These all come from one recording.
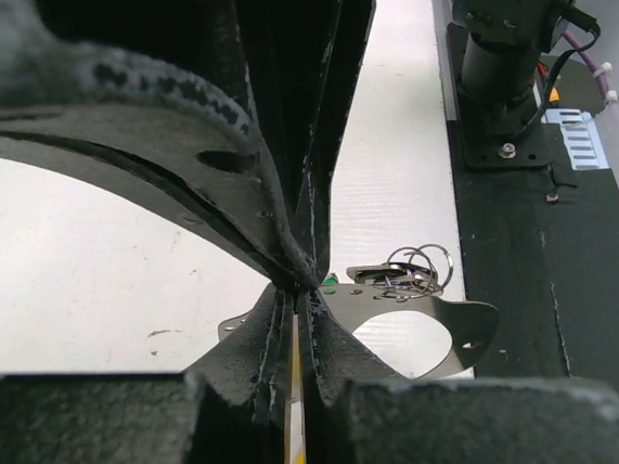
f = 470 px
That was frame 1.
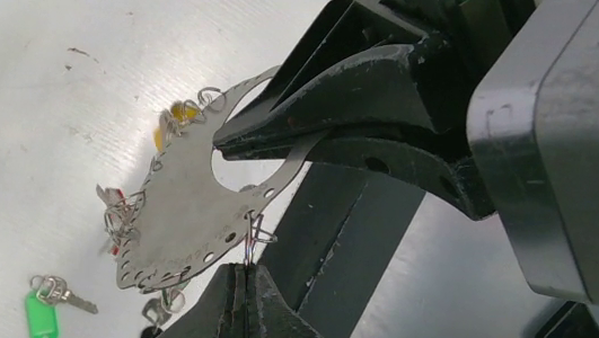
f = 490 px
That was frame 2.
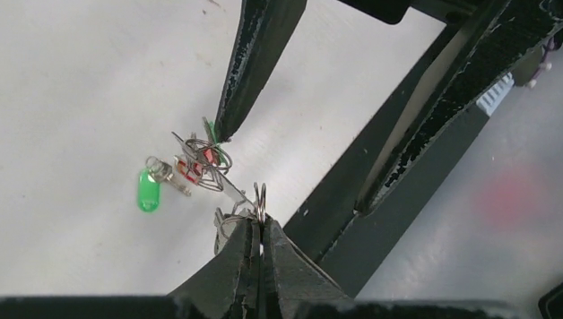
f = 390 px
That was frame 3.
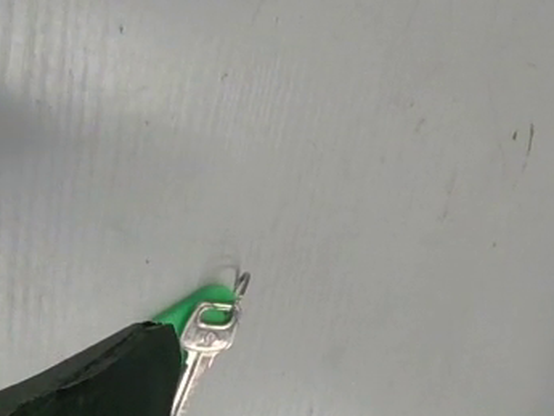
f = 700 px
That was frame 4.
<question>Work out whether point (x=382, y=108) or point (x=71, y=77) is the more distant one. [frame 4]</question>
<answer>It's point (x=382, y=108).</answer>
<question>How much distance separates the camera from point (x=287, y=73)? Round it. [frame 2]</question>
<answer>Somewhere near 0.20 m.</answer>
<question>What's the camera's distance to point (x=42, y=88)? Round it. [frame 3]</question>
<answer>Somewhere near 0.40 m.</answer>
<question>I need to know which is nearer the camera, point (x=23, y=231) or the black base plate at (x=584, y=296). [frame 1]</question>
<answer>It's the black base plate at (x=584, y=296).</answer>
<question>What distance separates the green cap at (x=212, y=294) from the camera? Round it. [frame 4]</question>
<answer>About 0.27 m.</answer>
